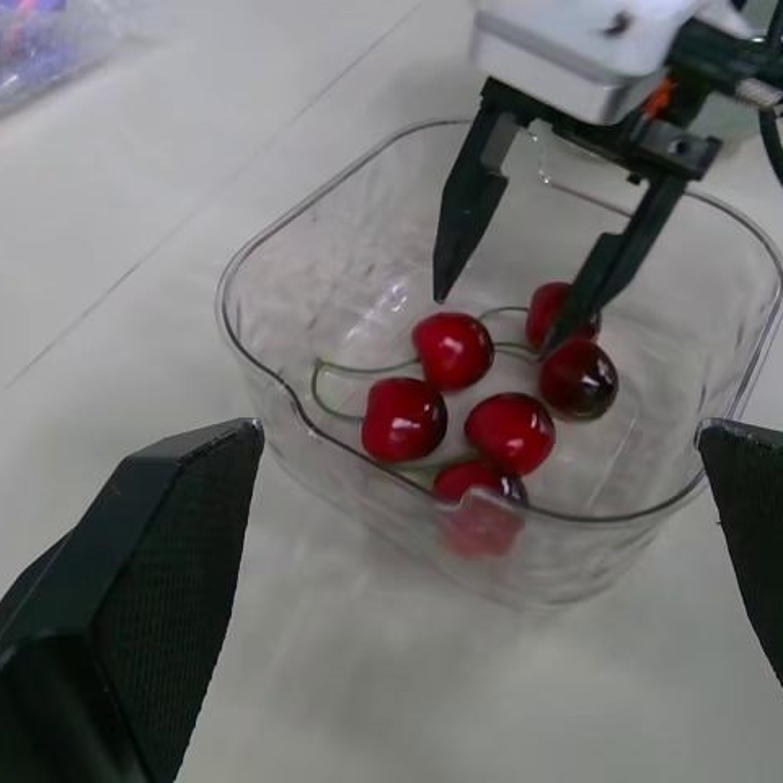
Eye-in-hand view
Given a maximum jaw aperture of 2.6 in, is the dark red cherry too wide to be grasped between the jaws? Format: JSON
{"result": false}
Looking through the camera, how would the dark red cherry near x=405, y=423 have to move, left/right, up/down and forward/back, to end up at the stem near x=320, y=366? Answer in inches. Use signs: + is left and down and forward. Format: JSON
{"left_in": 1.4, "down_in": -0.9, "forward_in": 1.1}
